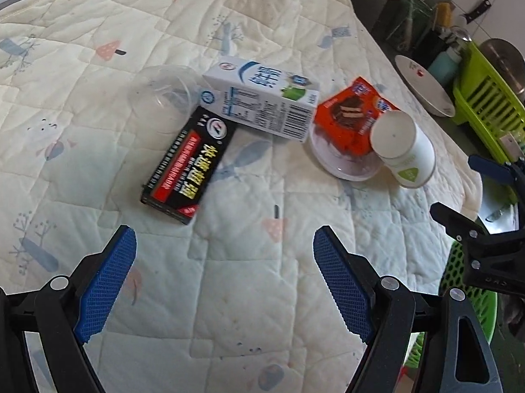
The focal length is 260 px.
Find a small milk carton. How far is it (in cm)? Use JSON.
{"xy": [252, 94], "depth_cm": 22.7}
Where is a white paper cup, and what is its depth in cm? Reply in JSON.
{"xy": [399, 142], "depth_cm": 21.4}
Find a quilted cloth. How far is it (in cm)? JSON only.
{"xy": [17, 153], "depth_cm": 19.8}
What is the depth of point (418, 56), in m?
0.565
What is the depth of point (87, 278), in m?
0.073
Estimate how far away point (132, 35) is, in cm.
27.4
